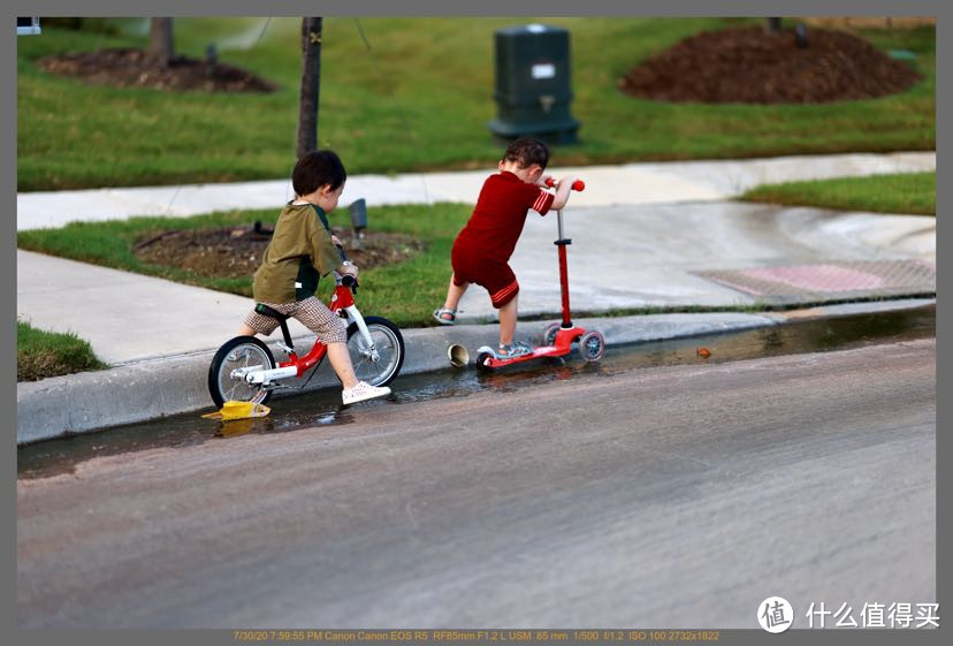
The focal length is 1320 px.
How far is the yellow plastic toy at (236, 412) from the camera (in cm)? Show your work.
Edges: (202, 415), (270, 409)
Actual size ≈ 37.0 cm
Size in the image = √((270 - 202)² + (415 - 409)²) = 68 px
Depth = focal length × actual size / size in the image = 1320 × 37.0 / 68 = 718.2 cm
